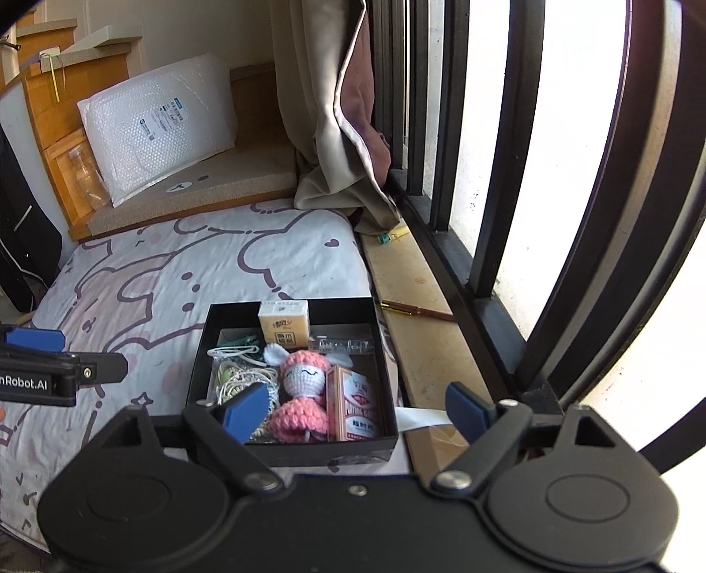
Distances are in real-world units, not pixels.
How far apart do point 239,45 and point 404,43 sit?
71.0 centimetres

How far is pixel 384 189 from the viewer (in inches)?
25.48

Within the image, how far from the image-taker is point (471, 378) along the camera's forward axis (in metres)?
0.432

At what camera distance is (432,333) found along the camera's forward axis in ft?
1.612

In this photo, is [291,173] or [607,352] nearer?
[607,352]

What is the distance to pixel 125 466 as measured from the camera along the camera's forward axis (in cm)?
5.0

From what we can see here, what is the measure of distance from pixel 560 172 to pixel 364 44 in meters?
0.503

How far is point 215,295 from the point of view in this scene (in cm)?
47.3

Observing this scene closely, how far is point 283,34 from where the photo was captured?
1.891ft

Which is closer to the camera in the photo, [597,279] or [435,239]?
[597,279]

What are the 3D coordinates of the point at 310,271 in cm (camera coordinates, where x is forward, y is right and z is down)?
(51.4, -8.0, -5.4)

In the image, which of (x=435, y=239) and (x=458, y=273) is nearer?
(x=458, y=273)

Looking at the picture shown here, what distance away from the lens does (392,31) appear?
0.452 meters

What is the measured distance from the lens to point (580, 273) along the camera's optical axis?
194mm

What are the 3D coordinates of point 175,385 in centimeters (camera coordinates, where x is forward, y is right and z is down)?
(35.9, -23.4, 10.2)

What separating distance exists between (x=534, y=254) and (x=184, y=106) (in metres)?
0.880

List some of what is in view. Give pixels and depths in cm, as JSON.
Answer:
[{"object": "pink crochet doll", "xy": [302, 399], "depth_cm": 31.4}, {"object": "black box", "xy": [373, 320], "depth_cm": 37.4}]

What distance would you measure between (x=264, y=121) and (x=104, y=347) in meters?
0.905
